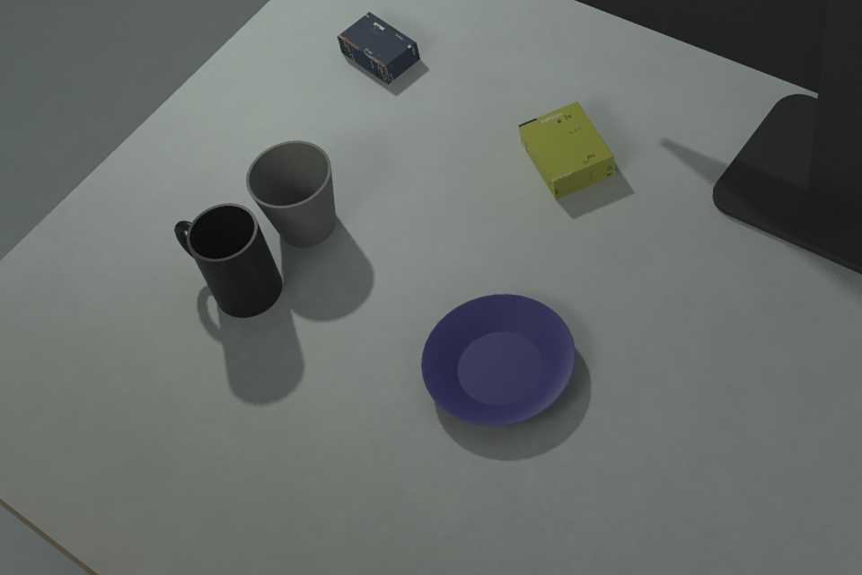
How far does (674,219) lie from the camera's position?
1.312 metres

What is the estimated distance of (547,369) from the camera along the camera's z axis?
48.41 inches

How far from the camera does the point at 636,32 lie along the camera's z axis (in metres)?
1.465

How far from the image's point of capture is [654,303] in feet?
4.136

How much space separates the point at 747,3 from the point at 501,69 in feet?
1.127

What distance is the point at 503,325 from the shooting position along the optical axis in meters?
1.265

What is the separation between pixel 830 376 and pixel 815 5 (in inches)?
12.73

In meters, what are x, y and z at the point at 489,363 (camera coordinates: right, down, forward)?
(0.055, 0.071, 1.247)

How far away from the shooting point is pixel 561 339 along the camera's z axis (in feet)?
4.048

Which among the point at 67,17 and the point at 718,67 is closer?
the point at 718,67

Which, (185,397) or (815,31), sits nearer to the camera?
(815,31)

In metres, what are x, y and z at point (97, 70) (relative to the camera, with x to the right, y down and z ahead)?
(-0.676, -0.439, 2.712)

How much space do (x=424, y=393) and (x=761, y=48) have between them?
44.2 cm

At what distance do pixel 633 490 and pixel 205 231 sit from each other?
1.573 ft

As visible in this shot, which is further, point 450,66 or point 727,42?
point 450,66

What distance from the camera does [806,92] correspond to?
1.378 meters

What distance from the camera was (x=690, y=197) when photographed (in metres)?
1.325
